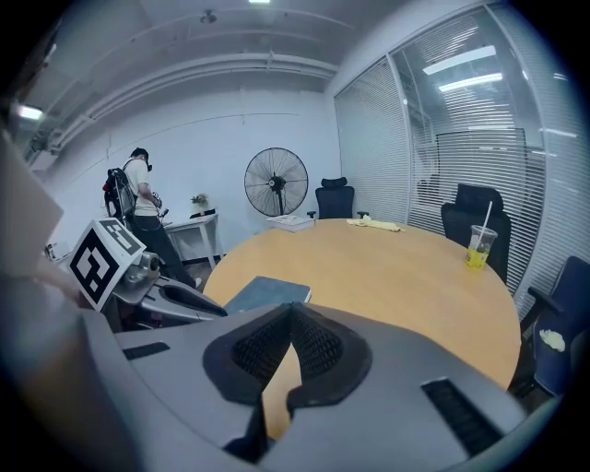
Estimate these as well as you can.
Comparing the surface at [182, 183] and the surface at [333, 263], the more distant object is the surface at [182, 183].
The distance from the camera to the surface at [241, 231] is 7 ft.
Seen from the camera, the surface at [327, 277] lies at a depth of 1 ft.
